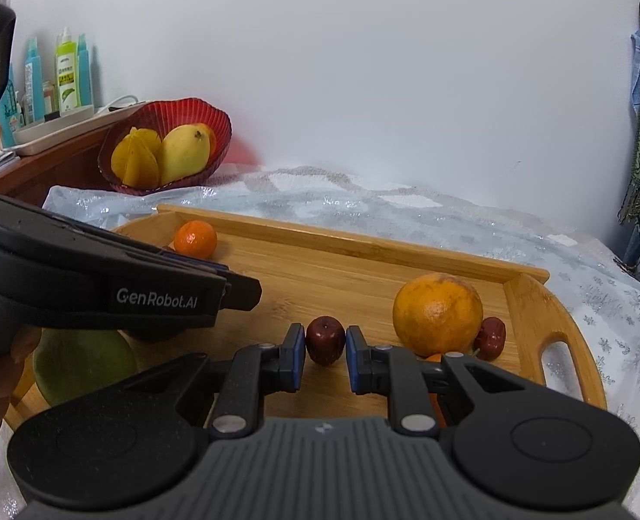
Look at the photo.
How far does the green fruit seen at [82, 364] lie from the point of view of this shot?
about 10.9 cm

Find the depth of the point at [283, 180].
about 47.0 cm

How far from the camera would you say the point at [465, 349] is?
about 15.9 cm

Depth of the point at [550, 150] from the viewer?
about 41.9 cm

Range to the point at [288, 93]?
about 49.6 cm

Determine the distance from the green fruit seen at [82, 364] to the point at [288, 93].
about 51.1 cm

